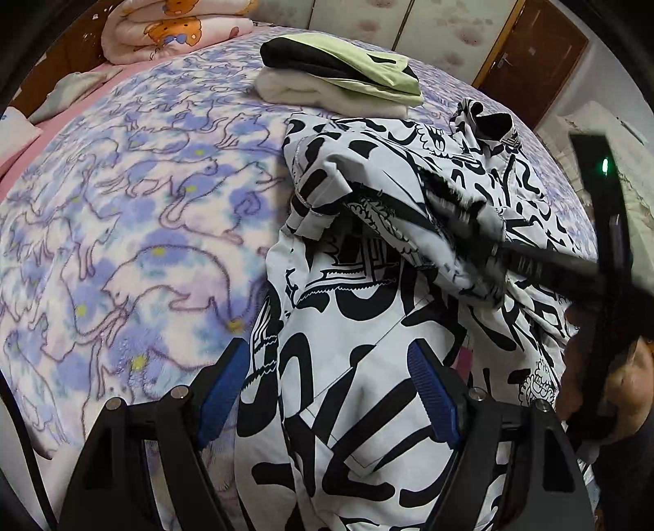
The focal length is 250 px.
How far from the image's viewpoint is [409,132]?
0.33m

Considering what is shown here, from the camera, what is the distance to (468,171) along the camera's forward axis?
0.32 metres

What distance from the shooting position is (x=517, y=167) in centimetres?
38.6

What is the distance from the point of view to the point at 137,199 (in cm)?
19.4

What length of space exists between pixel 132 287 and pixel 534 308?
415 millimetres

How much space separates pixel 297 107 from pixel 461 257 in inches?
13.69

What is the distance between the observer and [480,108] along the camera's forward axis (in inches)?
14.66

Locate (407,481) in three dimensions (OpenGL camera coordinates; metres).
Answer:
(0.054, -0.136, -0.120)

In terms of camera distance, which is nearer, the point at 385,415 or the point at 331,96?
the point at 385,415

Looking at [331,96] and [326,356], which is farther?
[331,96]

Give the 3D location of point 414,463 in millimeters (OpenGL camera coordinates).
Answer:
(60, -124, -127)

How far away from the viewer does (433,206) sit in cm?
16.6

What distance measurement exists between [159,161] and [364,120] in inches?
10.95

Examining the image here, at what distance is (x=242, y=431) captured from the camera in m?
0.13

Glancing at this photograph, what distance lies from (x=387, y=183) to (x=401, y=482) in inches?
7.85

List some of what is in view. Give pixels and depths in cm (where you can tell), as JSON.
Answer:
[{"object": "purple cat-print blanket", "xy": [123, 204], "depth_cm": 18.8}, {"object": "rolled pink bear quilt", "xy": [175, 28]}, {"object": "brown door", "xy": [531, 52]}]

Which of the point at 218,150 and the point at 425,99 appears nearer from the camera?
the point at 218,150

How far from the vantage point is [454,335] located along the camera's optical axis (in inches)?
7.22
